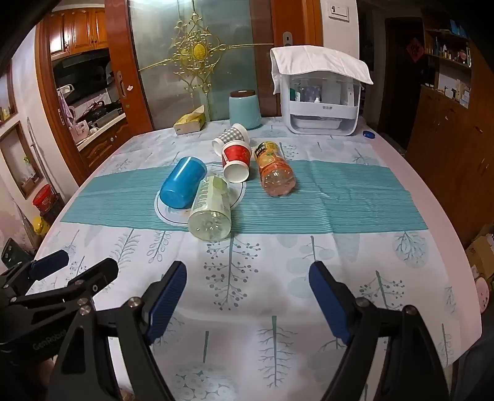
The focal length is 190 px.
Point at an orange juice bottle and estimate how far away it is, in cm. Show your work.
Location: (275, 168)
Opposite edges: (259, 172), (288, 164)
Apparent size = √((288 - 259)² + (172 - 164)²) = 30 px
Physical size ≈ 5.5 cm
Distance from the camera = focal length × physical size / apparent size = 190 × 5.5 / 30 = 34.8 cm
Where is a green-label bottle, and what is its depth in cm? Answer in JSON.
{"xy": [211, 208], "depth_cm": 25.9}
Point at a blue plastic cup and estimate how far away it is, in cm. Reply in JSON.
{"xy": [183, 182], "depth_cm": 33.8}
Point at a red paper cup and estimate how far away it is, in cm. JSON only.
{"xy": [235, 159], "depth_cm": 36.9}
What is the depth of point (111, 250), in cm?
29.6
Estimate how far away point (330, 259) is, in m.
0.255
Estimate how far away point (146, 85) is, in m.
0.631
